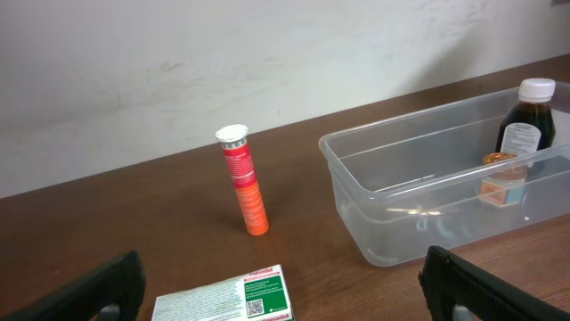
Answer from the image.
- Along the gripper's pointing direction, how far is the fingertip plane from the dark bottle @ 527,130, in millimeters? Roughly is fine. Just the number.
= 256
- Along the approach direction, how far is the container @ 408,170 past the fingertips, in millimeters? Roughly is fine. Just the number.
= 271
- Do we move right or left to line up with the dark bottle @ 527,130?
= right
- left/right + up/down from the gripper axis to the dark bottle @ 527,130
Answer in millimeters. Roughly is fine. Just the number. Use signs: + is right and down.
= [292, 47]
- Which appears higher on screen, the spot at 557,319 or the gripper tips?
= the gripper tips
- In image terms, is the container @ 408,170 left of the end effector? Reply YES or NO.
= NO
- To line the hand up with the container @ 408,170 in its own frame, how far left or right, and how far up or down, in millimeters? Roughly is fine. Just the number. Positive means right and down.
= [164, 109]
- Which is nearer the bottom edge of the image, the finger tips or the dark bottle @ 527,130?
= the finger tips
